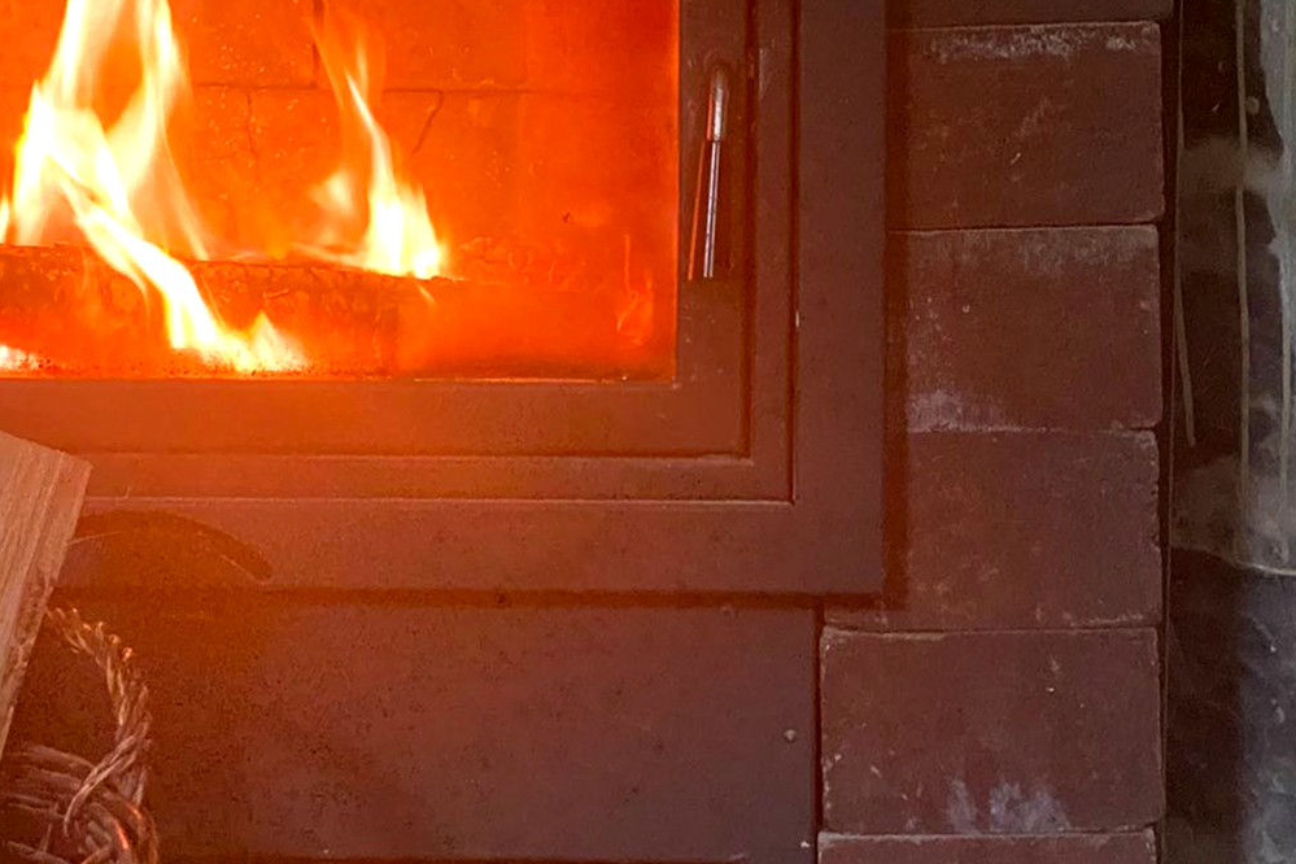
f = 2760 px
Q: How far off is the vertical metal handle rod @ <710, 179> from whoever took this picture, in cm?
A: 111.4
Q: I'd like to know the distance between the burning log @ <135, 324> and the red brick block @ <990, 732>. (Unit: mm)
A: 393
